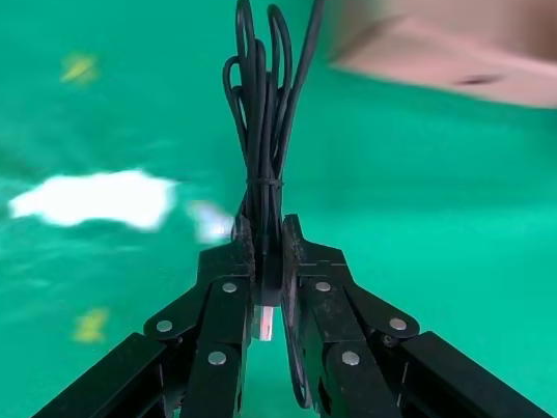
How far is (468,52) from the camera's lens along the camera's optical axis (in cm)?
26.1

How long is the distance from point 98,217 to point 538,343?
0.986 feet

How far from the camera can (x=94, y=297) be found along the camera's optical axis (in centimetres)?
20.9

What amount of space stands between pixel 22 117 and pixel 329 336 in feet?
0.611

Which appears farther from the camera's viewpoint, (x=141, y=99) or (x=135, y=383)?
(x=141, y=99)

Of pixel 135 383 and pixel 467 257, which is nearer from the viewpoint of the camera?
pixel 135 383

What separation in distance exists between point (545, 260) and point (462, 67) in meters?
0.154

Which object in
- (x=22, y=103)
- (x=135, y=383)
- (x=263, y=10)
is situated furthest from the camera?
(x=263, y=10)

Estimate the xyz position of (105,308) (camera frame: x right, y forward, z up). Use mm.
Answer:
(-84, 210, -48)

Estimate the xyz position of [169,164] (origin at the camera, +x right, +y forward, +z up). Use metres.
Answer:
(-0.057, 0.232, 0.023)

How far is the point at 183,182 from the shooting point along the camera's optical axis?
23.4cm

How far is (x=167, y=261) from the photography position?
0.225 metres

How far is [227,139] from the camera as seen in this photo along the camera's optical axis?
0.247 meters

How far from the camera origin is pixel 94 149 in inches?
8.55

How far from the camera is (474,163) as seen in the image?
31.9cm

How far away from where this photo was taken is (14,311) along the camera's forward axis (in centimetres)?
19.3

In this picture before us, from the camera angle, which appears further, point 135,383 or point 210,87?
point 210,87

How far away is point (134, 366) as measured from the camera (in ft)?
0.274

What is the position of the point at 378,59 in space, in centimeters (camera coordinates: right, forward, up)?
(5.7, 27.0, 8.6)

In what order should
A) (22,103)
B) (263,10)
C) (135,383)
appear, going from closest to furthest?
(135,383) → (22,103) → (263,10)

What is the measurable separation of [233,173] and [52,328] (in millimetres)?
119

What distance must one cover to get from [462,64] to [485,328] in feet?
0.548

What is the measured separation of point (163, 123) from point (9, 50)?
0.262 feet
